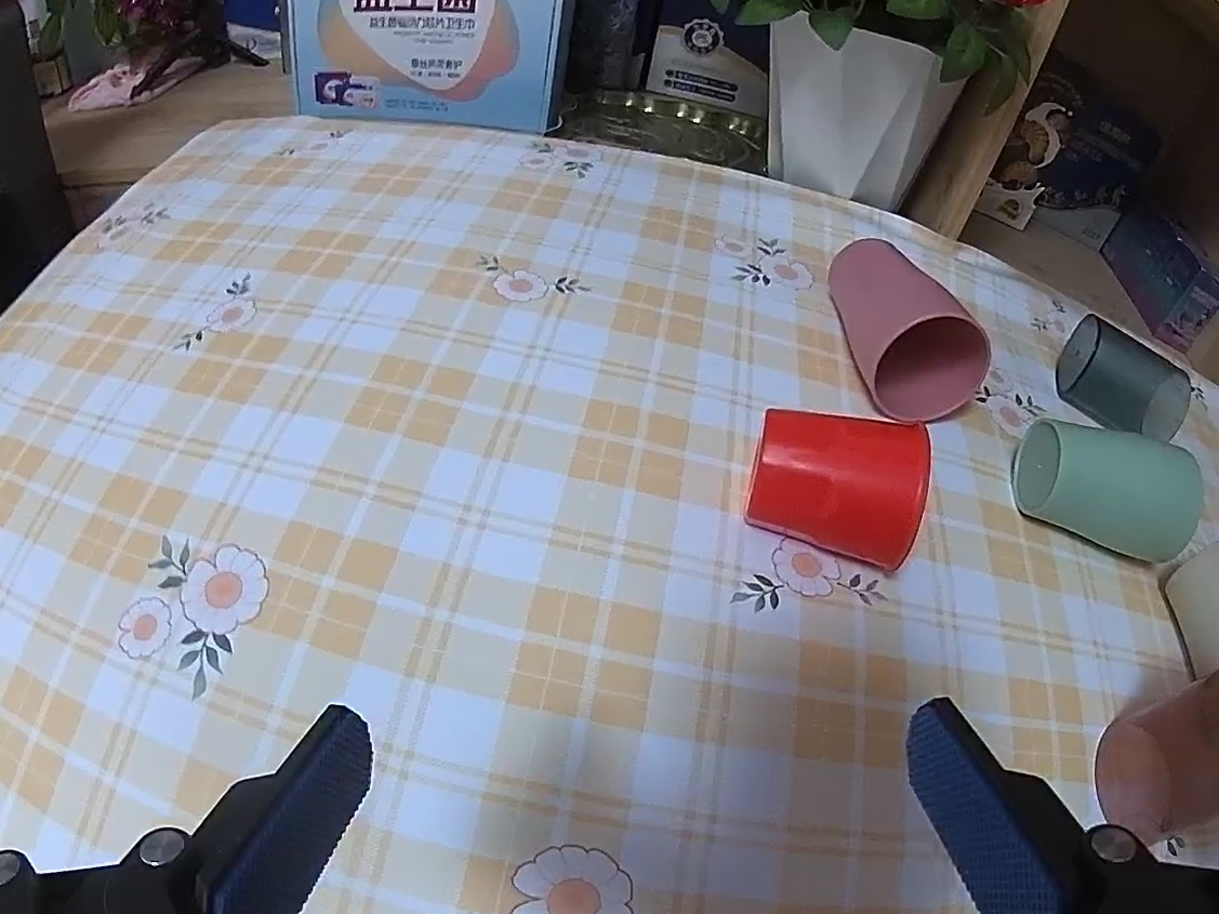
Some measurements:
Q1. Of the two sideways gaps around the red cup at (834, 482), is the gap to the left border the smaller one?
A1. No

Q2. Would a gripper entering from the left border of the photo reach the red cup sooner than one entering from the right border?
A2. No

